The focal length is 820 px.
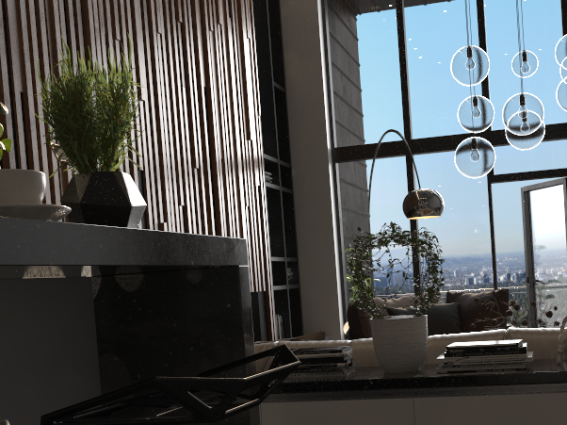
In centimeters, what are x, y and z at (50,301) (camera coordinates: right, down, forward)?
(-40, 15, 145)

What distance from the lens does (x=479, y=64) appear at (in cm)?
508

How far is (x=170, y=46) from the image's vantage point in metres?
6.05

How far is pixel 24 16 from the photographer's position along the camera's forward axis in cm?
437

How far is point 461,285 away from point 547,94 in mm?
2187

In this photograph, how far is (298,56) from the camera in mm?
9277

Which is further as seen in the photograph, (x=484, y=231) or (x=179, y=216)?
(x=484, y=231)

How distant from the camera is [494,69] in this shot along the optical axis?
8.89 m

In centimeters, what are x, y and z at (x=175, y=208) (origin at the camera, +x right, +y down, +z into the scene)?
(-74, -2, 585)

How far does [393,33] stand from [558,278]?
10.6 feet

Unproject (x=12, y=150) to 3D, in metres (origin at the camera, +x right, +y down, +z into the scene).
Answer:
(-1.28, -0.28, 4.11)

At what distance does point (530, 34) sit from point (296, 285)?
363 centimetres

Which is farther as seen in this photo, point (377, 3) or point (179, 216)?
point (377, 3)

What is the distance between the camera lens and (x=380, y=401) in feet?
9.45

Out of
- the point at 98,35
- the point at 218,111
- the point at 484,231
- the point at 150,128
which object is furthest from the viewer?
the point at 484,231

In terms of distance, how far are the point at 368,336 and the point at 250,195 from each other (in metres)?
1.69

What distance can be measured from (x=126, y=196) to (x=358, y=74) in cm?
815

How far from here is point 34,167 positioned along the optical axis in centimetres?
428

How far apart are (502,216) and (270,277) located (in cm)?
1929

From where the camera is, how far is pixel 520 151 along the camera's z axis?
28.7ft

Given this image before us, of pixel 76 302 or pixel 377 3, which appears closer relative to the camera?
pixel 76 302

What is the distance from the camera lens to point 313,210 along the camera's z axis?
9.12 metres

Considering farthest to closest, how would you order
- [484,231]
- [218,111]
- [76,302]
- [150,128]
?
1. [484,231]
2. [218,111]
3. [150,128]
4. [76,302]
